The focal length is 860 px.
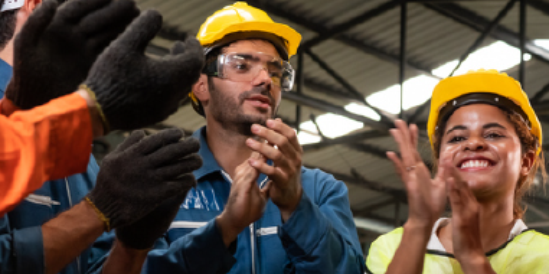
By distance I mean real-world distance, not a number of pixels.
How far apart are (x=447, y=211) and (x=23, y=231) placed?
8.29 m

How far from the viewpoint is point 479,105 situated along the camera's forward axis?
2.89m

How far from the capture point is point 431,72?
1306 cm

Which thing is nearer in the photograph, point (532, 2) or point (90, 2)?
point (90, 2)

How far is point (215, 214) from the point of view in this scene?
310 centimetres

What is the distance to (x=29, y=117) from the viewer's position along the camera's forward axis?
5.49 feet

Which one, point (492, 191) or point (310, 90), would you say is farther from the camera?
point (310, 90)

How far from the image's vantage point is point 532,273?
256 centimetres

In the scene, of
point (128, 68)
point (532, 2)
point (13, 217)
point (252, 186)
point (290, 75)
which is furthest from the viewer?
point (532, 2)

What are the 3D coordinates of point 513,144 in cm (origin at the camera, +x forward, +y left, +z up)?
(283, -79, -3)

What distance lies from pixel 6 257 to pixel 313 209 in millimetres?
1059

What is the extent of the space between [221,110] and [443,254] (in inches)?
43.7

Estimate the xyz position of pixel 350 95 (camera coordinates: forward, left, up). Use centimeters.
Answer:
(1324, -117, 63)

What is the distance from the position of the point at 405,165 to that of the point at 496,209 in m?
0.51

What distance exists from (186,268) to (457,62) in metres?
10.6

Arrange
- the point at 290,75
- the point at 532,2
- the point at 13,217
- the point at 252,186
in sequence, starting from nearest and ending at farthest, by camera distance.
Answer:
1. the point at 13,217
2. the point at 252,186
3. the point at 290,75
4. the point at 532,2

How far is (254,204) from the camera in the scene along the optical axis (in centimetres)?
272

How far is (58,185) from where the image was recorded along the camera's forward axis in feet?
8.09

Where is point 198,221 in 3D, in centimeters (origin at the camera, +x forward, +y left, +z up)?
(306, 27, -30)

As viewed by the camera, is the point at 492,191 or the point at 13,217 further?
the point at 492,191

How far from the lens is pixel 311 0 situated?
36.4 feet

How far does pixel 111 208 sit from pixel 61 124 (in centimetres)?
49

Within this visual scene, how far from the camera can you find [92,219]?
2140 mm
